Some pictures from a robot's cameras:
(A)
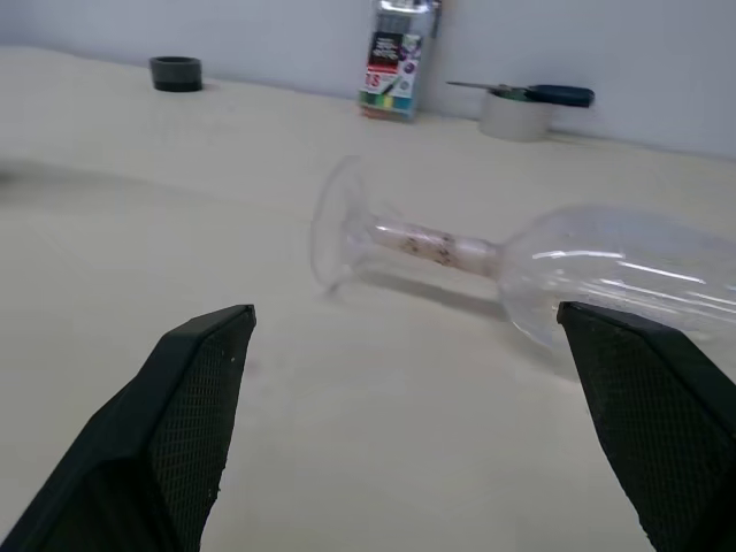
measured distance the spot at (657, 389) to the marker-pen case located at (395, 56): 57.0cm
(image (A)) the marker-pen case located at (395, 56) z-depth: 56.0cm
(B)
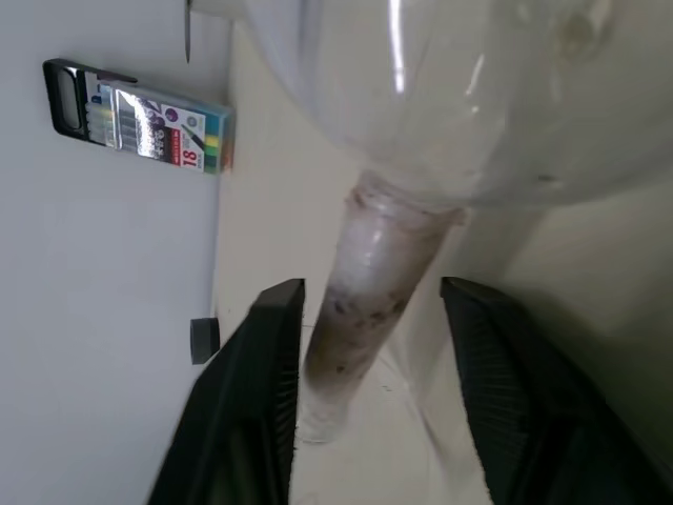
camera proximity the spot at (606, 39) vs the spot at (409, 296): The spot at (606, 39)
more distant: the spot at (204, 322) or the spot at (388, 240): The spot at (204, 322)
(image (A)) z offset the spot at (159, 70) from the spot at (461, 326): 37.6cm
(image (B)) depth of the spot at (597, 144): 7.1cm
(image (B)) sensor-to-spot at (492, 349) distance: 7.0cm
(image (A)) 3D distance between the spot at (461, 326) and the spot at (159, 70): 57.9cm
